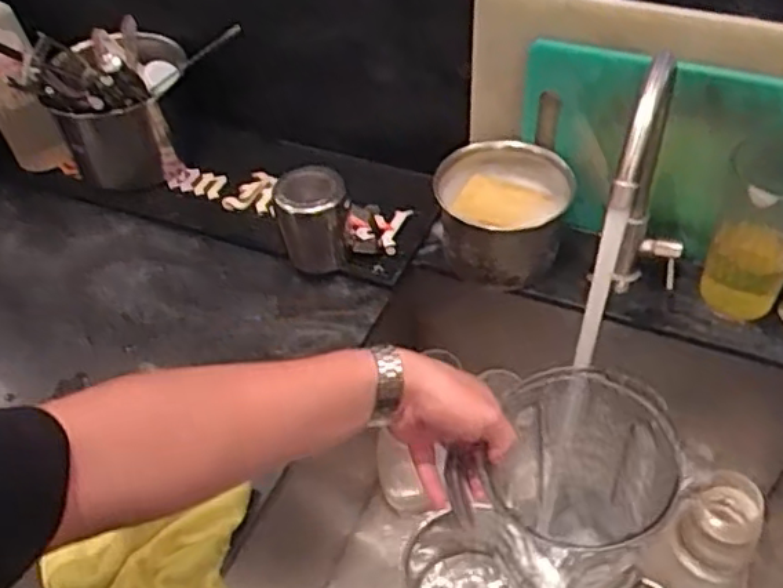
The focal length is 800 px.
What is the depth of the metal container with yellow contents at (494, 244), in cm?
84.6
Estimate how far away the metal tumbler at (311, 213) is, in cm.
84.7
